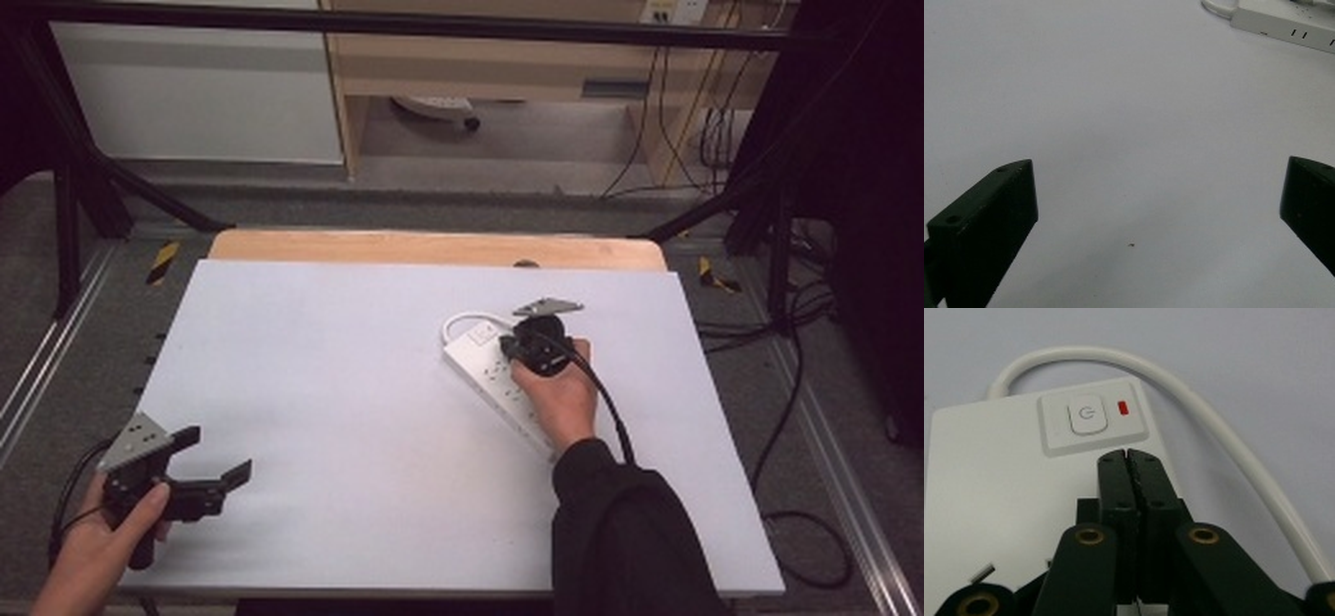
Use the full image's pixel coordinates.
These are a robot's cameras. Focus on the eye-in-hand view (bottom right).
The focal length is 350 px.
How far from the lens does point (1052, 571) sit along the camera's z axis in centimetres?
6.0

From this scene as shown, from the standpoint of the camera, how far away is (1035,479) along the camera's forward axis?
11.6cm

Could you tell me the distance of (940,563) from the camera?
10.1 cm

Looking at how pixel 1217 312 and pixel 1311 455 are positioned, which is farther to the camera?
pixel 1217 312

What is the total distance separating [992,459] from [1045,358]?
75 mm

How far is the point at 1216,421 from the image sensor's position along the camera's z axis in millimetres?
143

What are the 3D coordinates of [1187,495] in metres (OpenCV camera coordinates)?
(0.023, 0.013, 0.143)

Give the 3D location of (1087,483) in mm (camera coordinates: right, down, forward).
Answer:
(-14, 7, 115)

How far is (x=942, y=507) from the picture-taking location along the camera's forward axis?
4.34 inches

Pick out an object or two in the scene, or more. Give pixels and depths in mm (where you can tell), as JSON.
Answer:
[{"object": "small red indicator light", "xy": [1124, 408], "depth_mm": 131}, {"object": "white power strip", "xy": [989, 505], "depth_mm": 111}, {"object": "white cable", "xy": [1205, 425]}, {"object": "power button", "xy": [1090, 415], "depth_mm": 128}]

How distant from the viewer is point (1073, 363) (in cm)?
17.9

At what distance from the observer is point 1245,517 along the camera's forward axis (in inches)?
5.51

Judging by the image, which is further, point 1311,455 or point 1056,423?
point 1311,455

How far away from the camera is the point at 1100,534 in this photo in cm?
7.0

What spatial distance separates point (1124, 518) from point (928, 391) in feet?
0.48

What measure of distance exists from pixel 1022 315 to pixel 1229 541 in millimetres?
185

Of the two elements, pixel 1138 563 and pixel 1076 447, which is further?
pixel 1076 447
